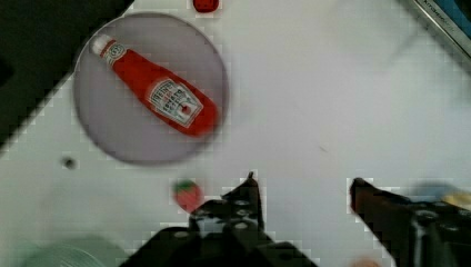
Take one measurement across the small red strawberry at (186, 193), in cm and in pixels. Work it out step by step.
Real span ≈ 4.4 cm
Edges: (177, 203), (196, 184)
Span in the image = √((196 − 177)² + (203 − 184)²) = 27 px
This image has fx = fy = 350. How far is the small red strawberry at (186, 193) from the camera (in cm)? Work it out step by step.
Depth = focal length × real span ÷ span in the image = 350 × 4.4 ÷ 27 = 57.0 cm
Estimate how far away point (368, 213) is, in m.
0.156
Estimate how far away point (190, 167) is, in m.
0.582
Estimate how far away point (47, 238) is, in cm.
57.6
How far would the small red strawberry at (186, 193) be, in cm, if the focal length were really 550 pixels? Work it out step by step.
Depth = focal length × real span ÷ span in the image = 550 × 4.4 ÷ 27 = 89.6 cm
